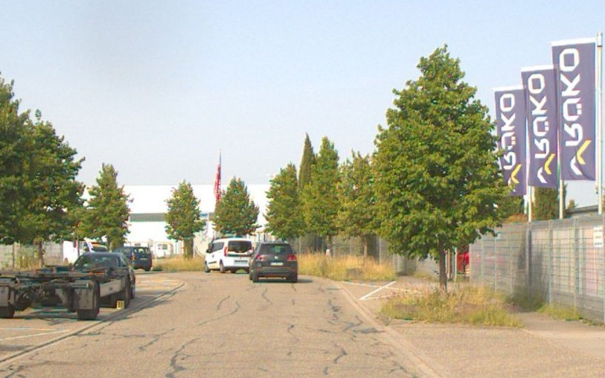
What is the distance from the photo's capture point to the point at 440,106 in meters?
26.8

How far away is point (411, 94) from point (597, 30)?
4.43 metres

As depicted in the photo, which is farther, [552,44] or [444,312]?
[552,44]

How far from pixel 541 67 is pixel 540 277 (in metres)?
5.46

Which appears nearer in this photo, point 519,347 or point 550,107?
point 519,347

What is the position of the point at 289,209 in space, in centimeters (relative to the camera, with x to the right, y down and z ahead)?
(-72, 110, 6802)

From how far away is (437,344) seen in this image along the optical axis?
20.2 m

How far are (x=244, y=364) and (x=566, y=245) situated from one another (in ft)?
43.9

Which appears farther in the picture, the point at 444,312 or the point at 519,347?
the point at 444,312

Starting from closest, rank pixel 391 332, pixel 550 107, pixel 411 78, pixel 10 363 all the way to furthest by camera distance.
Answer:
pixel 10 363, pixel 391 332, pixel 411 78, pixel 550 107

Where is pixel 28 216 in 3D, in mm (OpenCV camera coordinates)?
(-8586, 841, 37885)

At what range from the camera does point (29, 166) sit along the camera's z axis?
104 ft

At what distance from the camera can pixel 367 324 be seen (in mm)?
26507

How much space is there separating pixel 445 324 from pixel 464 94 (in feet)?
18.3

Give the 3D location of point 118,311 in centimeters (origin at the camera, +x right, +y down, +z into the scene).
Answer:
(-492, 312, 3213)

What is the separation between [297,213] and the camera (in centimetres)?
6821

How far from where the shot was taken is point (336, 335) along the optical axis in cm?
2315

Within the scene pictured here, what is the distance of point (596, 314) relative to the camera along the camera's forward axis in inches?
950

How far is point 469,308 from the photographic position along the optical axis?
81.8 ft

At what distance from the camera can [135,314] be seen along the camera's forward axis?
30.7 meters

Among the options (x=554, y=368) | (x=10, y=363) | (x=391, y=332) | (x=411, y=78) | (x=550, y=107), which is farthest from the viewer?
(x=550, y=107)

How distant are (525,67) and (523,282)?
539 centimetres

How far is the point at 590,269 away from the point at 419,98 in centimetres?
524
